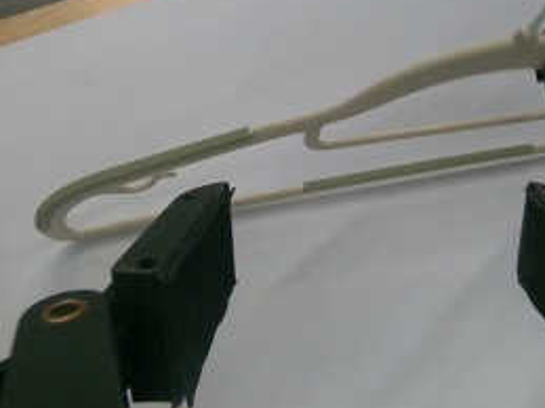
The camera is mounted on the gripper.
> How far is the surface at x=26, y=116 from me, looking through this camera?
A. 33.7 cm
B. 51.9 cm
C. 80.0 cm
A
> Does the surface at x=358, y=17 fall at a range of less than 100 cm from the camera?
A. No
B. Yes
B
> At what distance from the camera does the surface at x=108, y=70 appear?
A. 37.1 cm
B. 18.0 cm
A
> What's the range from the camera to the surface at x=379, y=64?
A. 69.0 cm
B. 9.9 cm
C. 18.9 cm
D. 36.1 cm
D
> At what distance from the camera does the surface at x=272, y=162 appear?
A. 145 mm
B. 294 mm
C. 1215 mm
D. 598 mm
B
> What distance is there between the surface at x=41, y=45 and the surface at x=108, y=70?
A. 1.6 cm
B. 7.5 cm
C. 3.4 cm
B
